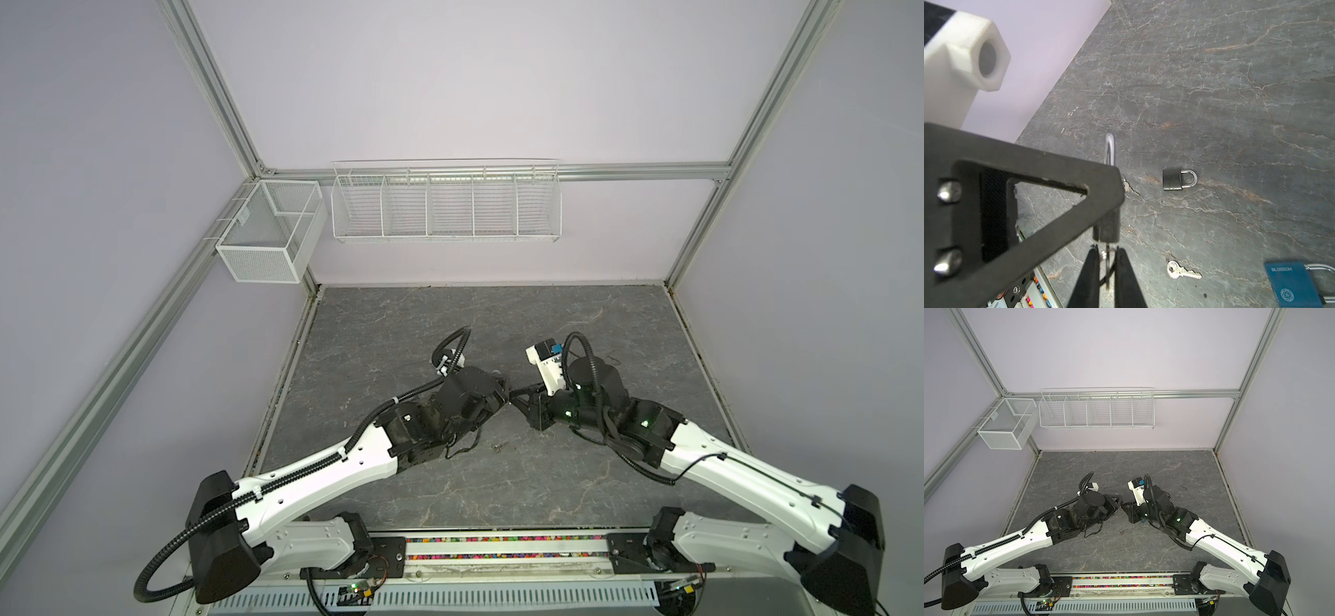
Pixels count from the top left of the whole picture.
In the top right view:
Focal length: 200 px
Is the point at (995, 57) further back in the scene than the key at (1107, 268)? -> yes
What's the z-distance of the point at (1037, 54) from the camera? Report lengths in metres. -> 0.577 m
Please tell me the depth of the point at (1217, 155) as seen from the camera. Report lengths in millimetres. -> 326 mm
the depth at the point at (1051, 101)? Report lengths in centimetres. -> 58.6 cm
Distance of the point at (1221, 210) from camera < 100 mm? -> no
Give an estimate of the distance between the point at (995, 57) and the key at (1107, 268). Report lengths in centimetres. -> 13.0 cm
